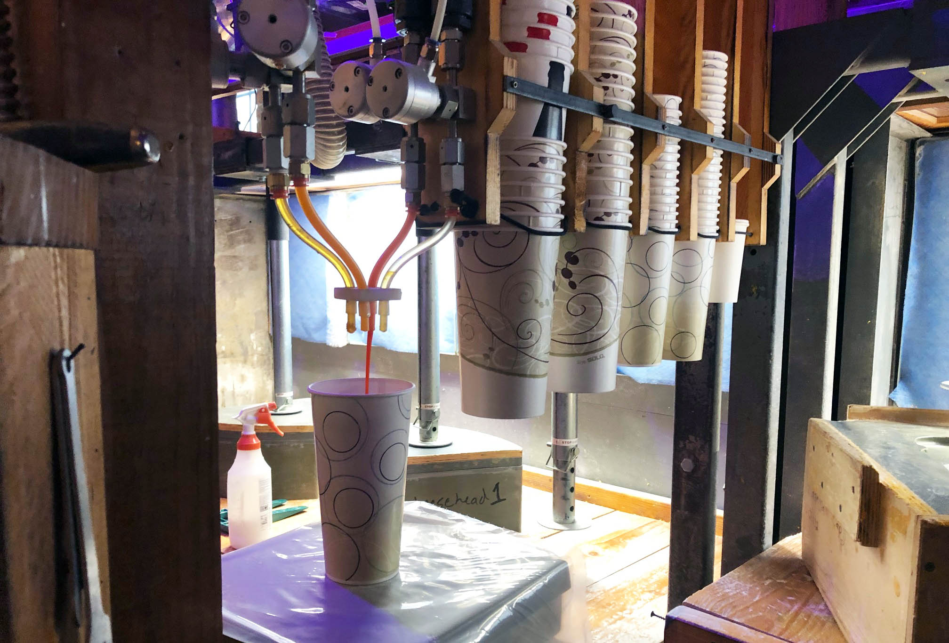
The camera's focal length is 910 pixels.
approx. length of the spray bottle seen at column 251, row 480	17 centimetres
the paper cup seen at column 361, row 474 range from camera	73 centimetres
real distance the yellow tube seen at column 335, row 245 to the paper cup seen at column 361, row 474	19 centimetres
